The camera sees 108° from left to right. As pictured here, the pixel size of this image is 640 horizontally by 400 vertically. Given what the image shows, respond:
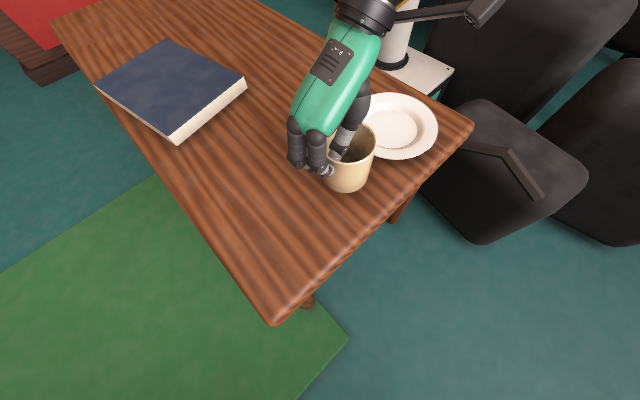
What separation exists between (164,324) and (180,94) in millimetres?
760

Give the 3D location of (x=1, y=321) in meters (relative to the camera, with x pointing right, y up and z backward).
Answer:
(-1.147, -0.438, -0.845)

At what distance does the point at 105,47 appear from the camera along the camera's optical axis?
0.691 metres

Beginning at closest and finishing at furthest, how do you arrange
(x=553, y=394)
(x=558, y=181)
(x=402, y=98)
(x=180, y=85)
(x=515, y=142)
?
(x=402, y=98) < (x=180, y=85) < (x=558, y=181) < (x=515, y=142) < (x=553, y=394)

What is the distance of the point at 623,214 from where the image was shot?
72.4 centimetres

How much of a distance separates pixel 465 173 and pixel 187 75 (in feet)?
2.619

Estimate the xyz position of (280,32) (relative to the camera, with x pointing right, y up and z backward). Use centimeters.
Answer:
(-11.4, 48.3, -67.6)

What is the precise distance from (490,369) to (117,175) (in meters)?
1.694

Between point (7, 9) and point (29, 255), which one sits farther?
point (7, 9)

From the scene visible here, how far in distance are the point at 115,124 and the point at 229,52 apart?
1101 millimetres

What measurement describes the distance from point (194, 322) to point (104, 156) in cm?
100.8

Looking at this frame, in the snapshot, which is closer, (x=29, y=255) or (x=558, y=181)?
(x=558, y=181)

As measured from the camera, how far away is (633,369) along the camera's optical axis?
27.77 inches

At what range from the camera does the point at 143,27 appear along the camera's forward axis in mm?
730

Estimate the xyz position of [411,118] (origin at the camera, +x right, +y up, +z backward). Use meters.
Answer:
(0.193, 0.172, -0.494)

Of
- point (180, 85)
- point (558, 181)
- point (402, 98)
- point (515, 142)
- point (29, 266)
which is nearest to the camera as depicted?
point (402, 98)

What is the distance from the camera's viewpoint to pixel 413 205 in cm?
98.4

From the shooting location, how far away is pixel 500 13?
2.367ft

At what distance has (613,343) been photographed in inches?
29.00

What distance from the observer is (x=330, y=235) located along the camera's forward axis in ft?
1.294

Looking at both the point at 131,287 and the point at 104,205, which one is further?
the point at 104,205

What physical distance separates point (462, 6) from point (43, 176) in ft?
5.827

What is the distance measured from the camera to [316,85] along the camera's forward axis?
246 millimetres
